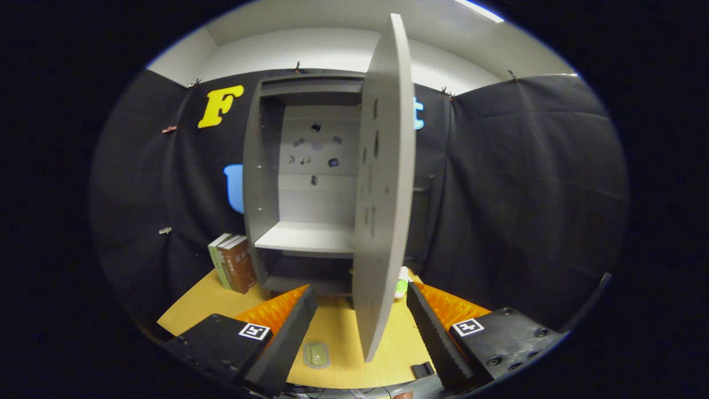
Seen from the camera, the point at 285,296 lies at a depth of 112 mm.
Of the point at 304,116 and the point at 255,136, the lower depth value goes to the point at 255,136.
The estimated depth of the point at 328,86 from the camera is 247 mm.
The distance between the lens and the point at 275,270 is 343 mm.
The camera is separated from the point at 287,142 by 363 mm.
The distance between the lens and the point at 314,263 is 380 mm.
